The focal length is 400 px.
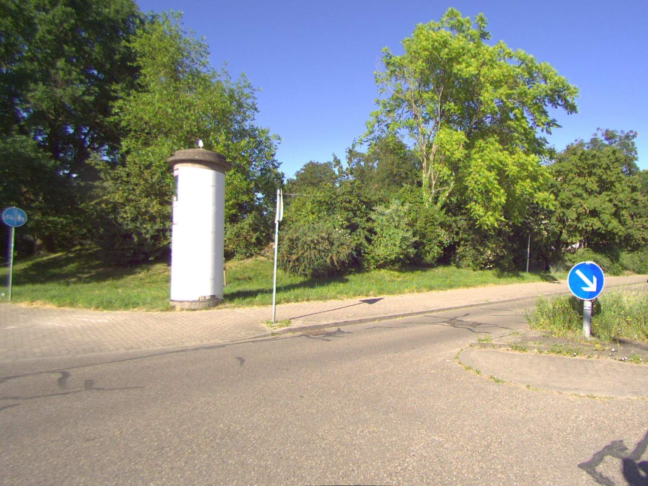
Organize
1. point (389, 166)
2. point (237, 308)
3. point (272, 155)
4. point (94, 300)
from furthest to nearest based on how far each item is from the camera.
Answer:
point (389, 166)
point (272, 155)
point (94, 300)
point (237, 308)

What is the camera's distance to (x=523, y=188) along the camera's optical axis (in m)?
17.2

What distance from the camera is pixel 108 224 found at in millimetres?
20315

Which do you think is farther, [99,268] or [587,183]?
[587,183]

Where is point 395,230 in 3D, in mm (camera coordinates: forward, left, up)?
(18339, -3339, 559)

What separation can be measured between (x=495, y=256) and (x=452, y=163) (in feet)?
22.2

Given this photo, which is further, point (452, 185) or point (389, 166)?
point (389, 166)

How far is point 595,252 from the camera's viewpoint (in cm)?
2841

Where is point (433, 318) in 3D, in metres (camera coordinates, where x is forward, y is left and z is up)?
(9.61, -2.71, -1.78)

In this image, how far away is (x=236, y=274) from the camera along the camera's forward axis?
57.1 ft

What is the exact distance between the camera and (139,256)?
67.3 ft

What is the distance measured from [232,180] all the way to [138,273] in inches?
232

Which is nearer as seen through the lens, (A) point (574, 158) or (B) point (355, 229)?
(B) point (355, 229)

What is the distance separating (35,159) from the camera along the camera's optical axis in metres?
18.5

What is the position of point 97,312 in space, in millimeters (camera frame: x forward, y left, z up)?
(10400, 5631, -1656)

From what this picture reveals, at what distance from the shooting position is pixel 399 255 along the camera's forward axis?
68.5 ft

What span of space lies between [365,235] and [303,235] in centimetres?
599

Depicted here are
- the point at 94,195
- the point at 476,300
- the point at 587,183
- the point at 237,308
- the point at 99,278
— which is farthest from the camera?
the point at 587,183

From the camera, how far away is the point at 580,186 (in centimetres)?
2853

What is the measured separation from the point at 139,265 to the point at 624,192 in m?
32.2

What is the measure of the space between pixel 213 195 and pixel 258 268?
7.59m

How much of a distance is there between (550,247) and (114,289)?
124 ft

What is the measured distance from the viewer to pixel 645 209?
3344 centimetres
